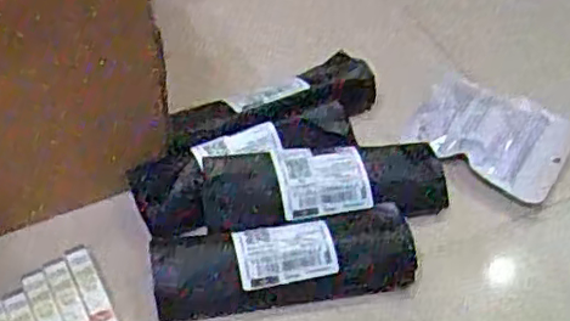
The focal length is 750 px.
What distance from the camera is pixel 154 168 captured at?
2.101 feet

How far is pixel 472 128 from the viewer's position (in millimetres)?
680

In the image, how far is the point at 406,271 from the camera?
601 millimetres

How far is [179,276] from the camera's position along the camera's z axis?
587 mm

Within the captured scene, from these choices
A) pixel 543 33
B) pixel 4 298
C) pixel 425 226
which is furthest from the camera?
pixel 543 33

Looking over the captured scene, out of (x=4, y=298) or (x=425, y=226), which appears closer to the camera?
(x=4, y=298)

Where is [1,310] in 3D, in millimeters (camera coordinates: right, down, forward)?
(-211, 112, 549)

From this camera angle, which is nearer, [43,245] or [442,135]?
[43,245]

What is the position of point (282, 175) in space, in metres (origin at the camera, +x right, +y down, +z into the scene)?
(-0.002, 0.012, 0.614)

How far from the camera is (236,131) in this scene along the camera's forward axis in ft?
2.155

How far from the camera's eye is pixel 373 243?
0.605 metres

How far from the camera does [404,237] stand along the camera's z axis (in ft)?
1.991

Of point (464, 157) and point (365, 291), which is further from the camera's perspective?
point (464, 157)

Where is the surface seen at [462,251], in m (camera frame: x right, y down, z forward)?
(0.147, 0.075, 0.628)

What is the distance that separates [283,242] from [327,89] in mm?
168

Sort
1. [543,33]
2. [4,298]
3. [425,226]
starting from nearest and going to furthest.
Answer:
1. [4,298]
2. [425,226]
3. [543,33]

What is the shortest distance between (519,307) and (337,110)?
0.233 m

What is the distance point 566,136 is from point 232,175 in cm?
30.8

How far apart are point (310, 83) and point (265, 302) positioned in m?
0.205

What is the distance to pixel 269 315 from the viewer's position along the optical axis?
58.0 centimetres

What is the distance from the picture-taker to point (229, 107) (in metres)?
0.674

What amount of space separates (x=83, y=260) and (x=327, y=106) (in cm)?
26.2

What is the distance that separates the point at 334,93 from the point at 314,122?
1.38 inches
